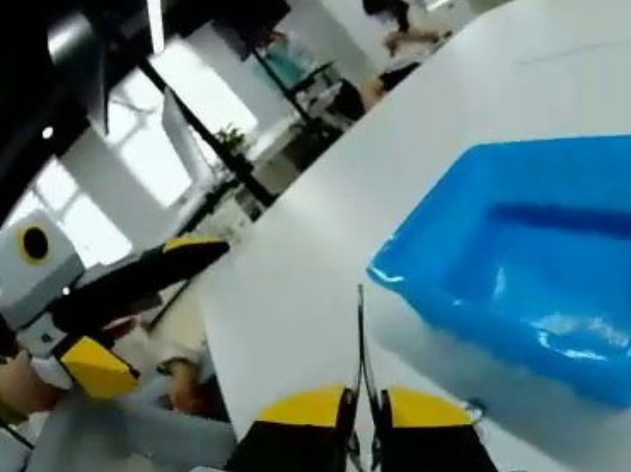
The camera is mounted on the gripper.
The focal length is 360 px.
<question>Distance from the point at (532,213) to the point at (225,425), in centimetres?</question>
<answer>About 30.3 centimetres apart.</answer>
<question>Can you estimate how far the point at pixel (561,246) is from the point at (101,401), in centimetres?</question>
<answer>Roughly 35.9 centimetres in a straight line.</answer>
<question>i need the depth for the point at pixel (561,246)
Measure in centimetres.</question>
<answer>Somewhere near 17.6 centimetres.</answer>
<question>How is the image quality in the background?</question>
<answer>The background is blurry, and the windows look overexposed.</answer>
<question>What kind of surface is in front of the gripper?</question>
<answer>A smooth white tabletop.</answer>
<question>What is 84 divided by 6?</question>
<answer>84 divided by 6 is 14.</answer>
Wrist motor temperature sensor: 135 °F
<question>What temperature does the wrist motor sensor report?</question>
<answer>The wrist motor sensor reports 135 °F.</answer>
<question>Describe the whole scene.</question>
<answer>A gripper with yellow and black fingers points over a white table, with a shiny blue plastic tray to the right. Another gripper or arm in white, black and yellow is on the left. Behind the table is a blurry room with bright windows, a plant and people.</answer>
